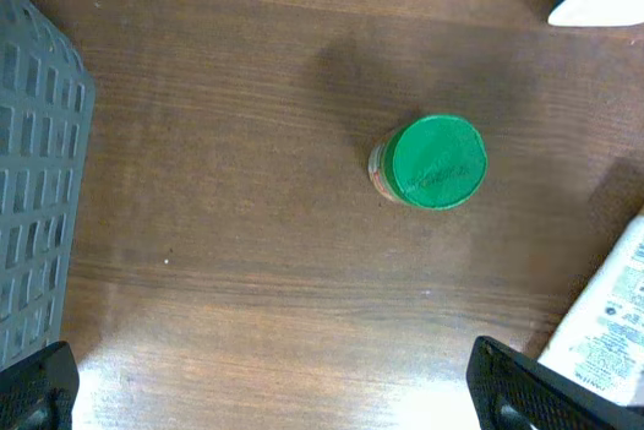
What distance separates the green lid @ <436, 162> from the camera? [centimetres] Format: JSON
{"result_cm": 27.7}
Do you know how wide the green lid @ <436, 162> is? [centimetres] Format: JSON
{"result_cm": 7.1}
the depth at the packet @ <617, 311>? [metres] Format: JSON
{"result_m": 0.338}
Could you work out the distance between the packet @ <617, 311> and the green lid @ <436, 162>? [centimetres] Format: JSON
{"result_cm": 22.6}
